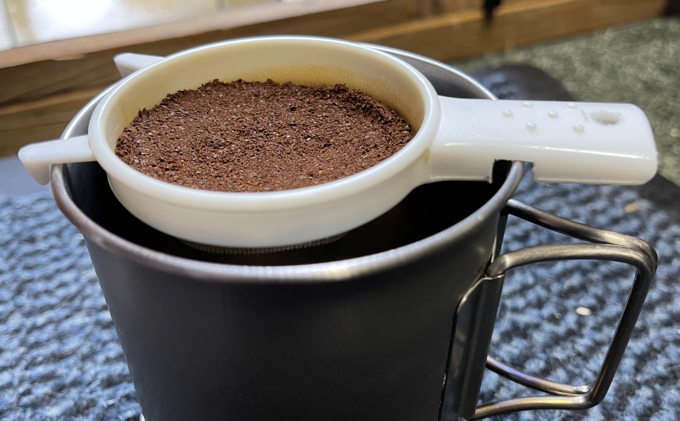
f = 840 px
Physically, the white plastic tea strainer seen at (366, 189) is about 12 centimetres in length.
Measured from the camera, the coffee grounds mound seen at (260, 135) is 18 centimetres away.
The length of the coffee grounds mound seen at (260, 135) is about 6 centimetres.
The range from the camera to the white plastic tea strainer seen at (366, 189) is 15 centimetres.
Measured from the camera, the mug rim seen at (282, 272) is 14 centimetres away.
